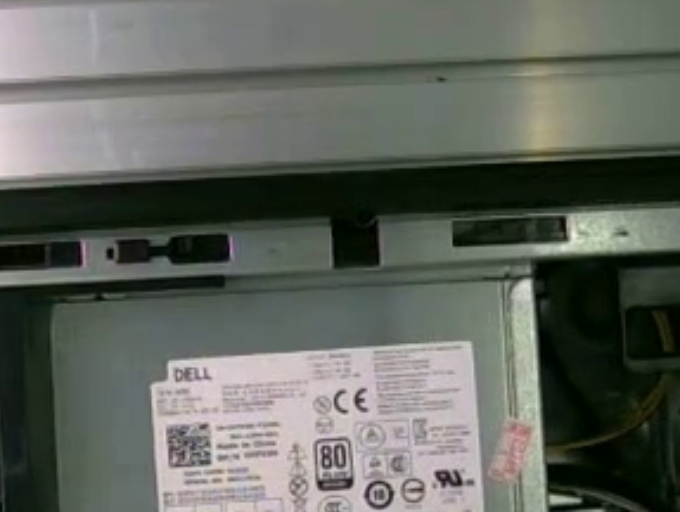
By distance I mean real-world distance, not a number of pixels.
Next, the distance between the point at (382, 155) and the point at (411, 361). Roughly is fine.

Close to 7 in.

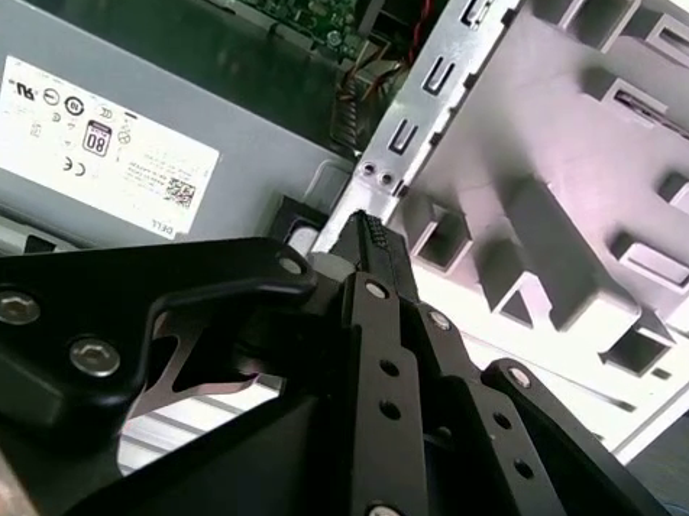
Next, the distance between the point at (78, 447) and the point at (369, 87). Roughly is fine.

Close to 8 in.

